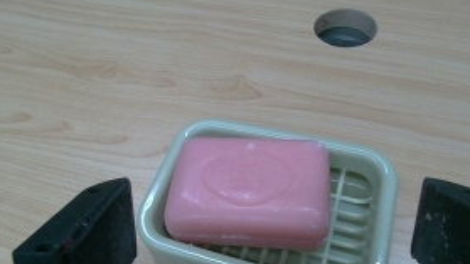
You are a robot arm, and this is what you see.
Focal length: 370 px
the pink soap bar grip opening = 5.4 cm
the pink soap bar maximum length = 7.6 cm
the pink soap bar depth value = 17.0 cm
